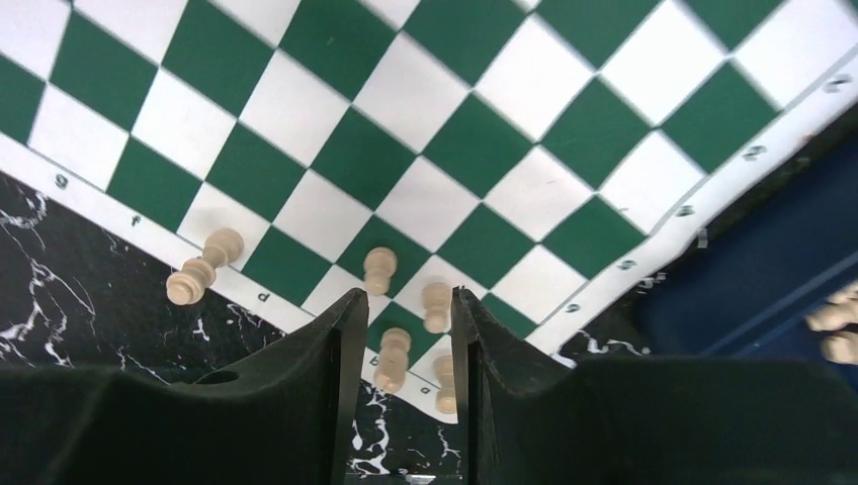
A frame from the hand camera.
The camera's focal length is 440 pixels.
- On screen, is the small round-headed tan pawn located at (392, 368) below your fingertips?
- Yes.
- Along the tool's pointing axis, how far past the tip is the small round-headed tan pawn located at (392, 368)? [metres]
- It's 0.014 metres.
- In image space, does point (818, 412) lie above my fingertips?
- No.
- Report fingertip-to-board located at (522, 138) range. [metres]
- Roughly 0.093 metres.
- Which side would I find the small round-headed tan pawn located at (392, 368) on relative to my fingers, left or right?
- From what I can see, left.
